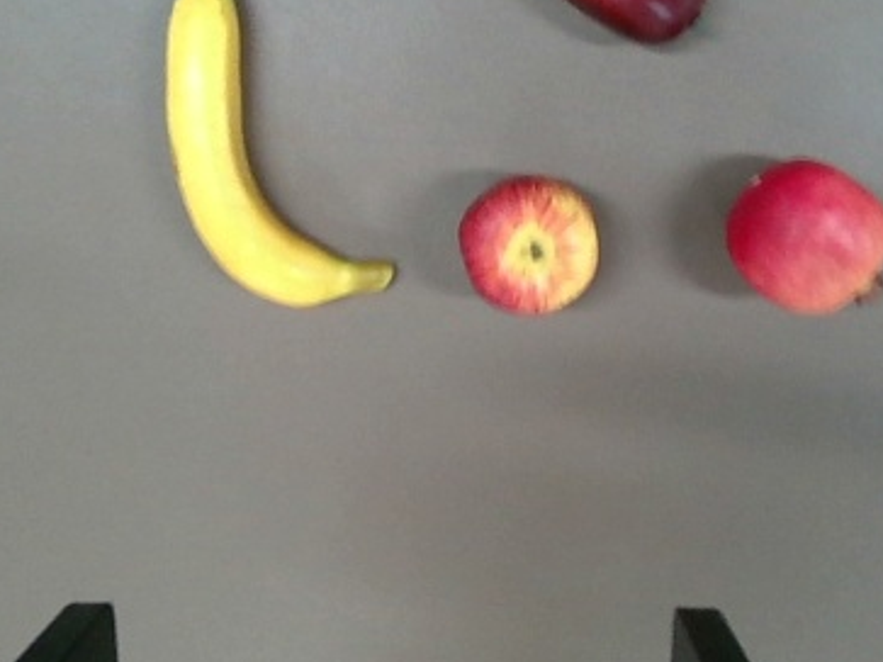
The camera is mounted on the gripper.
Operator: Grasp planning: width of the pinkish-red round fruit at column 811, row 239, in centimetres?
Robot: about 8.3 centimetres
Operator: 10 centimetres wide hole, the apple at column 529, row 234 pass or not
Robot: yes
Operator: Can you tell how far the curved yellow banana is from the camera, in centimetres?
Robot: about 50.0 centimetres
